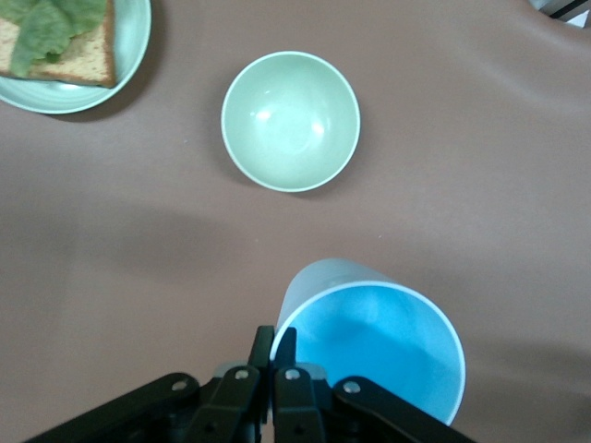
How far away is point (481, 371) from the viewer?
447mm

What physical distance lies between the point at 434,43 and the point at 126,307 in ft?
1.517

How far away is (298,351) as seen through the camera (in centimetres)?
20.6

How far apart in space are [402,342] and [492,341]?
1.119ft

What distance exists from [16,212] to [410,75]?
46.6cm

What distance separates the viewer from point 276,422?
89mm

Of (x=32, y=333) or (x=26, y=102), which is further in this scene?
(x=32, y=333)

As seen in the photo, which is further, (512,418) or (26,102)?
(512,418)

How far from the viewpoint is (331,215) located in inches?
16.32

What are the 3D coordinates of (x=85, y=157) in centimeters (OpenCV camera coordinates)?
(-23.4, -7.5, 39.0)

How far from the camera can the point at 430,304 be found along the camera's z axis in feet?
0.442

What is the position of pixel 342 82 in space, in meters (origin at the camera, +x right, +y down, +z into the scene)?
(0.043, -0.139, 0.348)

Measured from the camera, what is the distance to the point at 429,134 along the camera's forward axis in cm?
41.2

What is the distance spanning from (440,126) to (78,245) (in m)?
0.434

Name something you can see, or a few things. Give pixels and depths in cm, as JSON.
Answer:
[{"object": "cup", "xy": [374, 354], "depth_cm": 19.0}]

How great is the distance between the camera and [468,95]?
0.410 metres

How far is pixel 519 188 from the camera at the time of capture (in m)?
0.426

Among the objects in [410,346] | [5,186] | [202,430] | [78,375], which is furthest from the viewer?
[78,375]
